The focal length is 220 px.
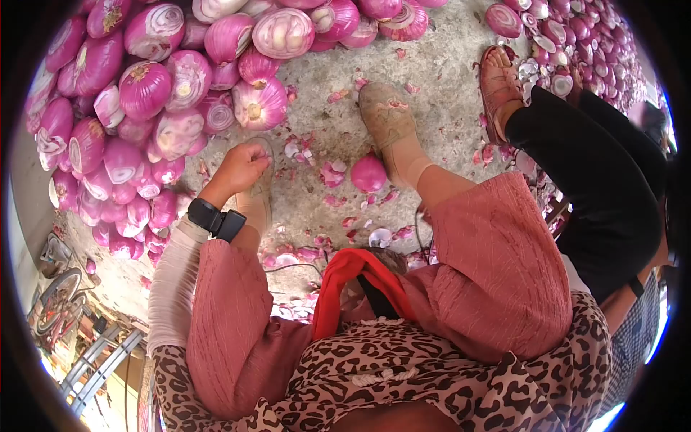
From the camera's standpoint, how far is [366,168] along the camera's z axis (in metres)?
0.414

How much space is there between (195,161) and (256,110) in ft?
0.746

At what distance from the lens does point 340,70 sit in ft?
1.147

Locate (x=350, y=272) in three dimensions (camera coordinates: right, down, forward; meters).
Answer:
(0.006, 0.101, 0.351)

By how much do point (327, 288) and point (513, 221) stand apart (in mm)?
266

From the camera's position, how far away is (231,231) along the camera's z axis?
301 mm

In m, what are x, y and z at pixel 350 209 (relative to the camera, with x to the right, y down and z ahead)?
(0.009, -0.002, 0.536)

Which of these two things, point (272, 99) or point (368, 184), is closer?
point (272, 99)

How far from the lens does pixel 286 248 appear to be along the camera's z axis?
583 mm

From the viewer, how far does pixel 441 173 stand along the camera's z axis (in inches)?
12.03

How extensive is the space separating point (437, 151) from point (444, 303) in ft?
1.300

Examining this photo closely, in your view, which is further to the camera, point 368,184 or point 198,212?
point 368,184

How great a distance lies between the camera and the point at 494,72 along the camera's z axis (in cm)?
32.6

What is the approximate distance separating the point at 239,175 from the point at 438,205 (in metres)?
0.282

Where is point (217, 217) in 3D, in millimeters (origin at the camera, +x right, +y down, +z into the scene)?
(-194, 10, 292)

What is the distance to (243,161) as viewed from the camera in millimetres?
311

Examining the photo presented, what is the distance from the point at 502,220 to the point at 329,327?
0.269m

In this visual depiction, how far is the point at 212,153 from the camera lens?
40.5 centimetres

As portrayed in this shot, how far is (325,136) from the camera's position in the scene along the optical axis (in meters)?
0.424

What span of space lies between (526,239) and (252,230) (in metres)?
0.412

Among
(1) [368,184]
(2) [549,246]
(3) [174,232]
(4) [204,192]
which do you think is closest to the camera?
(2) [549,246]

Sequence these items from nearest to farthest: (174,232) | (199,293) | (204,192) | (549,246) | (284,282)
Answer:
(549,246) < (199,293) < (174,232) < (204,192) < (284,282)

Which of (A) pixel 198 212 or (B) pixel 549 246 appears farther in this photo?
(A) pixel 198 212
